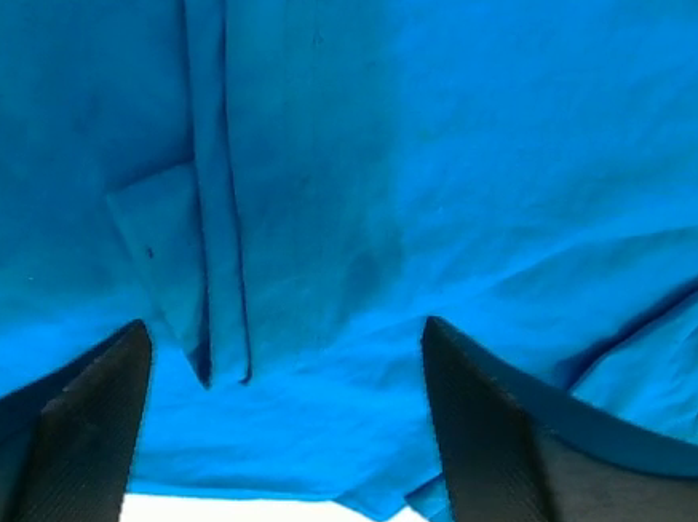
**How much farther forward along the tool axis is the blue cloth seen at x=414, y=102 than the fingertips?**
0.043 meters.

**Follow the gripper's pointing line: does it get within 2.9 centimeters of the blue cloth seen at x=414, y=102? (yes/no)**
No.

